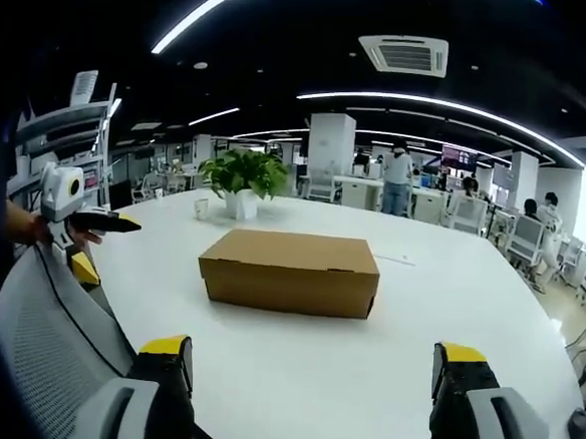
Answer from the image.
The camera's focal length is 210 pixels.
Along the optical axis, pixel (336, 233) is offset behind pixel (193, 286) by 351 mm.
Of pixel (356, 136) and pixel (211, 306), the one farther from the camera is pixel (356, 136).
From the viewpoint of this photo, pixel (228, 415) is 147 mm away.
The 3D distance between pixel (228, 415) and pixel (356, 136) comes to 6712 mm.
